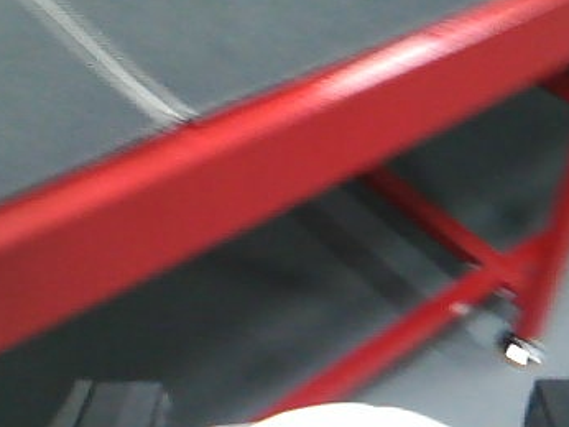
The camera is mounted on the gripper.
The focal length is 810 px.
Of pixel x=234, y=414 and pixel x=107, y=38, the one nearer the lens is pixel x=107, y=38.
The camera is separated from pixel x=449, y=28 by 0.761m.
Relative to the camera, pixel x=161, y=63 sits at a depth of 0.710m.
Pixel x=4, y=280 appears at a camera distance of 0.583m.
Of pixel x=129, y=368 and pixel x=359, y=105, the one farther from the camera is pixel x=129, y=368.
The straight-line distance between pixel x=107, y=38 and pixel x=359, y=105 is 0.233m.
